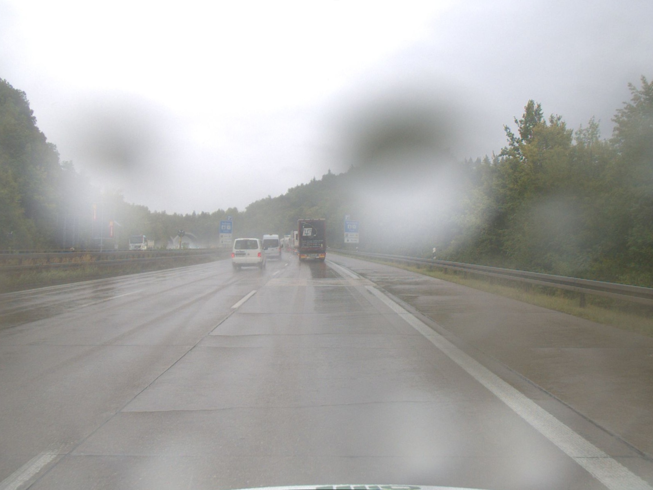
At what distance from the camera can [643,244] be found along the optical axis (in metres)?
20.3

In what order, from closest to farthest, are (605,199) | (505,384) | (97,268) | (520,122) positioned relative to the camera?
(505,384) → (605,199) → (97,268) → (520,122)

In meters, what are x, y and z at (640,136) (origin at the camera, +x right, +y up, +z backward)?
(10.40, 3.41, -21.68)

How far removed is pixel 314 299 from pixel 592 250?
37.4m

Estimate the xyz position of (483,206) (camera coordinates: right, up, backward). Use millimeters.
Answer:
(9614, 2255, -40186)

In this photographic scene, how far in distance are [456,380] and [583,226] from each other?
2155cm

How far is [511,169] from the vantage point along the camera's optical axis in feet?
125

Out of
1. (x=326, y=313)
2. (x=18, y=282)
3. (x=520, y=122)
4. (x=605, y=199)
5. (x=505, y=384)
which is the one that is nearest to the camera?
(x=505, y=384)

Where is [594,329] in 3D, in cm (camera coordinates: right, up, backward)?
(496, -149, -1216)

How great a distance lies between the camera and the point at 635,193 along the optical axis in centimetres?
2155

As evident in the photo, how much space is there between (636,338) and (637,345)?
956mm

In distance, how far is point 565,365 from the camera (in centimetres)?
837

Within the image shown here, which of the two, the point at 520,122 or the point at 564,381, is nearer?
the point at 564,381

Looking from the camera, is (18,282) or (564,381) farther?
(18,282)

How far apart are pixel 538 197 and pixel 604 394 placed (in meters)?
24.5

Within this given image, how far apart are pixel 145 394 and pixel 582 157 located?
32.0 metres

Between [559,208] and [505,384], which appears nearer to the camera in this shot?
[505,384]

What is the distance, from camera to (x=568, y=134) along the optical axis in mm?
34173

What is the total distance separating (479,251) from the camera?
39.9 metres

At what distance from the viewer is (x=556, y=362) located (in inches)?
343

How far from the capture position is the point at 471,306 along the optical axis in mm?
16171

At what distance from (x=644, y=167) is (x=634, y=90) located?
7.81m

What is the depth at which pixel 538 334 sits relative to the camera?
11.4 metres
